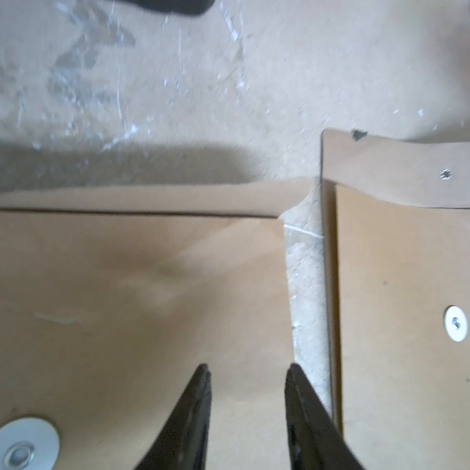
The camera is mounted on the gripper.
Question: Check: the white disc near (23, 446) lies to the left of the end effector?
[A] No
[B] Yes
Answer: B

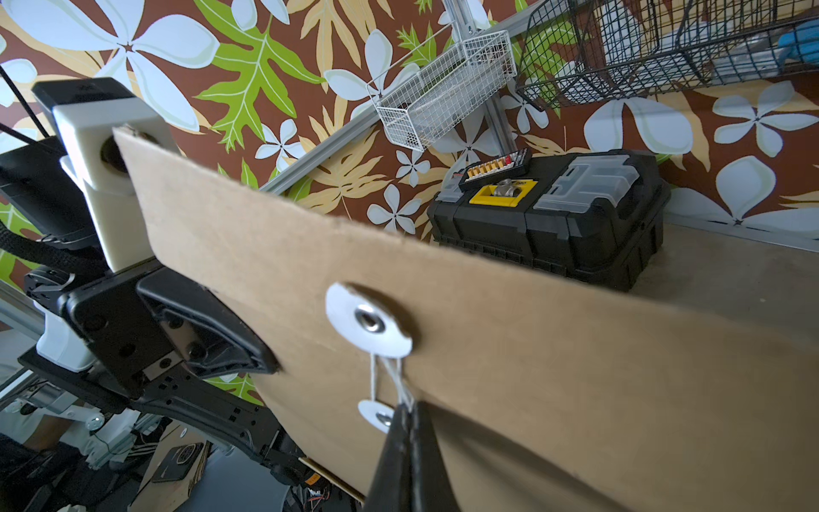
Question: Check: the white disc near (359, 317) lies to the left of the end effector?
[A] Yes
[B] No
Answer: A

